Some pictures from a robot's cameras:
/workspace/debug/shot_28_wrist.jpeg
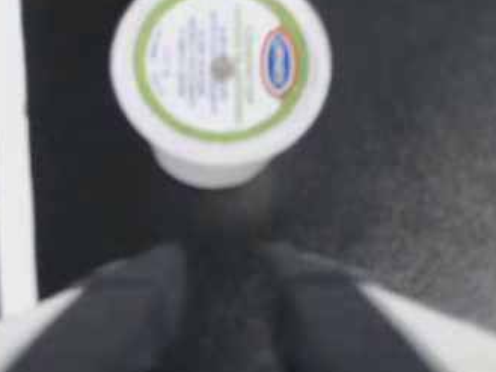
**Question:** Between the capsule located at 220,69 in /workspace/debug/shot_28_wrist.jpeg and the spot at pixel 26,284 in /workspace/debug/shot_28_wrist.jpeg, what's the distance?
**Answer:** It's about 7.4 cm.

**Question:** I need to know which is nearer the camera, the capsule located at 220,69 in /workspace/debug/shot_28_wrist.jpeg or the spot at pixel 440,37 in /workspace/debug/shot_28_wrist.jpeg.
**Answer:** Closer: the capsule located at 220,69 in /workspace/debug/shot_28_wrist.jpeg

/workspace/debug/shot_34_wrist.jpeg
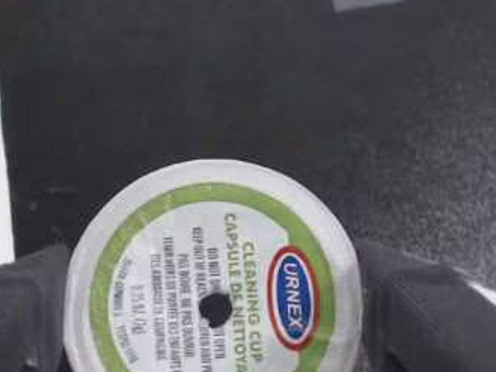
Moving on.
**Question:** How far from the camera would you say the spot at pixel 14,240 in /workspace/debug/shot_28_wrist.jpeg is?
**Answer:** 24.2 cm.

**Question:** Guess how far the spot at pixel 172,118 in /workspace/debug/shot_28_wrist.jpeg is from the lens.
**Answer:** That's 21.4 cm.

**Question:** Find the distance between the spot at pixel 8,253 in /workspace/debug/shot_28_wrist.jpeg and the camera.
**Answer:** About 24.0 cm from the camera.

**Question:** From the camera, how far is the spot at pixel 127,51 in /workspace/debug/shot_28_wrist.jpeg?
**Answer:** Roughly 21.8 cm from the viewpoint.

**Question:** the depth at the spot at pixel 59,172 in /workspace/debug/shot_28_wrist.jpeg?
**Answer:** Roughly 24.7 cm from the viewpoint.

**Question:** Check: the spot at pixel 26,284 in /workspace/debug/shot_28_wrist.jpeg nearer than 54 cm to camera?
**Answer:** yes

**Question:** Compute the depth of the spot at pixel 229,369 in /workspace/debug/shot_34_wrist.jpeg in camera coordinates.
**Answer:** 12.6 cm.

